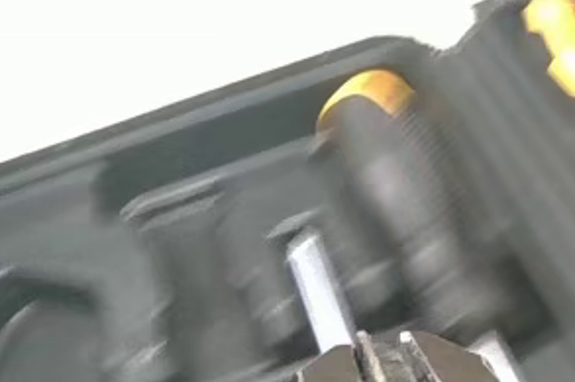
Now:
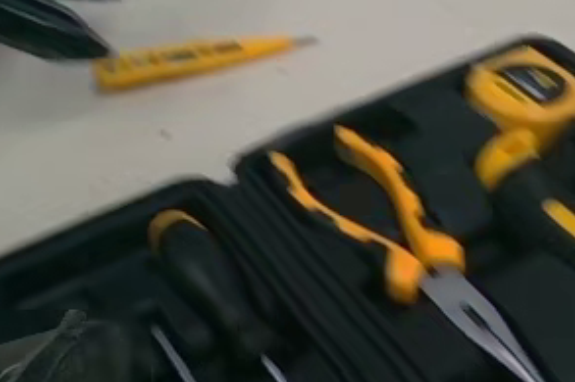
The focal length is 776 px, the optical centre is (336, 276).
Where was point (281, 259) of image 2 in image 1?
[522, 174]
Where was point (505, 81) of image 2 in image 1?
out of view
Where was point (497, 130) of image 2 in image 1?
out of view
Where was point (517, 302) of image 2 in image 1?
out of view
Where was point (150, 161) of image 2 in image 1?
[346, 19]
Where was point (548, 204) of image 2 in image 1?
out of view
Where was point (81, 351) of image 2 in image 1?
on the gripper
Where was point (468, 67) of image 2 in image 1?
out of view
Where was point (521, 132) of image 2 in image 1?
out of view
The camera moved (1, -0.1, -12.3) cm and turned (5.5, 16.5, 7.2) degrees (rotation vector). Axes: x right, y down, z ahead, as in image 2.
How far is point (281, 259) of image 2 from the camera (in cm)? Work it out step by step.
Match in image 1: (522, 174)
Lens distortion: small
Corrected for the turn = (522, 174) rotated by (-5.5, -16.5, -7.2) degrees = (286, 243)
Shift in y = 243 − 259 = -16 px
Pixels from centre = 243 − 276 = -33 px
Depth = (focal length × move down − pixels from centre × move ahead) / shift = (776 × (-0.1) − (-33) × (-12.3)) / (-16) = (-77.6 − 405.9) / (-16) = -483.5 / (-16) = 30.2 cm
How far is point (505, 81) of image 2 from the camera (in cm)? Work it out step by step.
Match in image 1: out of view, so can't triangulate
Depth by eye ≈ 37.4 cm
